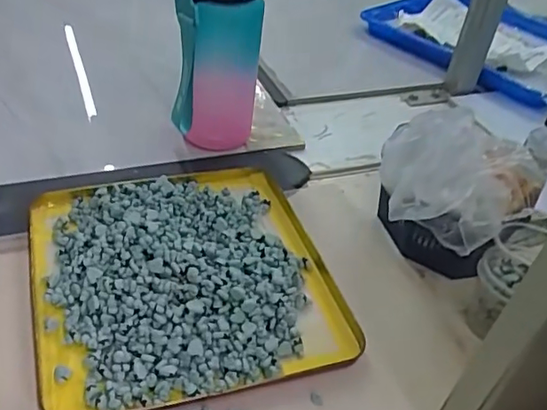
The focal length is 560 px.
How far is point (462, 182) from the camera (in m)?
0.404
